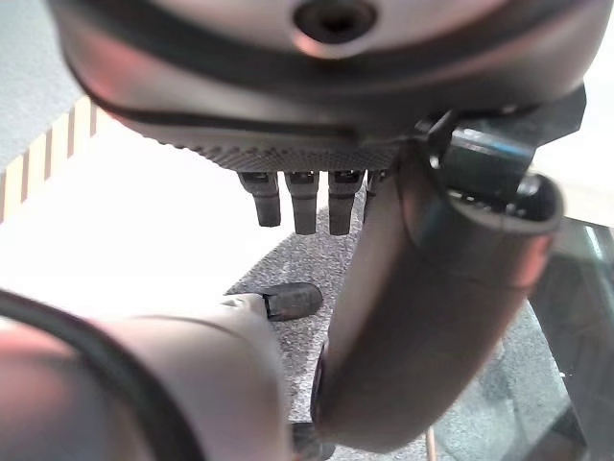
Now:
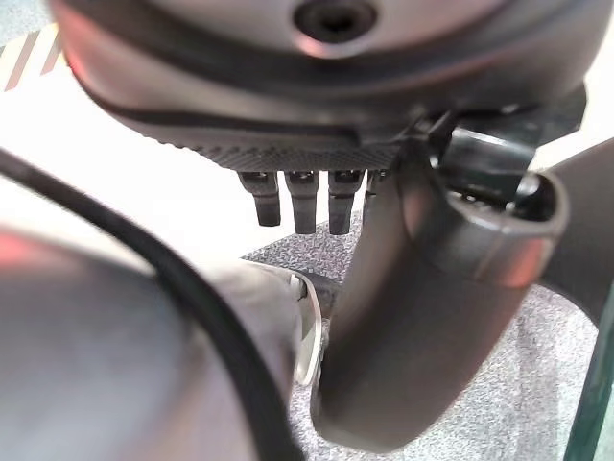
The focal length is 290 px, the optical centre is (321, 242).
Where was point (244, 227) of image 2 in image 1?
[220, 265]
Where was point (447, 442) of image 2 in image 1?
hidden
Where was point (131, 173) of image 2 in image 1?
[114, 254]
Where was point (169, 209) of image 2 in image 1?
[155, 273]
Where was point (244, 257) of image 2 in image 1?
[229, 290]
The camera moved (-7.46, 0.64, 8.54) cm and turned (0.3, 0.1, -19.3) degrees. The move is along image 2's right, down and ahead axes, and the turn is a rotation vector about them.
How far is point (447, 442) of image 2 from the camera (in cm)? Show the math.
Same point in image 1: hidden, so can't triangulate
Estimated depth ≈ 50.1 cm
